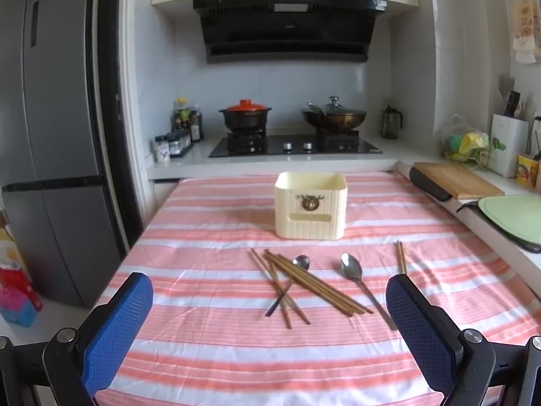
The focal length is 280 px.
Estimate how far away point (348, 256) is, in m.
0.536
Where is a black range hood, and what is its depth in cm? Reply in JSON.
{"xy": [263, 24], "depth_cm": 120.3}
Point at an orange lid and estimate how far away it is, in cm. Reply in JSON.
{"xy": [246, 106], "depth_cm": 125.0}
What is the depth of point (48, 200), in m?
1.039
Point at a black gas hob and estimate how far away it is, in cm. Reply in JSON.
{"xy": [236, 144], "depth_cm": 126.9}
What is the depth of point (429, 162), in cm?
101.9
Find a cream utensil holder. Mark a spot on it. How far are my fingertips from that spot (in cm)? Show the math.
Where the fingertips would meet: at (267, 269), depth: about 13.1 cm
Cream utensil holder: at (311, 201), depth: about 60.6 cm
Ahead = object depth - fingertip depth = 60.6 - 13.1 = 47.5 cm
Right of the fingertips: about 9.5 cm
Down from the fingertips: about -2.2 cm
Total distance = sqrt(ahead^2 + right^2 + down^2) = sqrt(47.5^2 + 9.5^2 + (-2.2)^2) = 48.5 cm
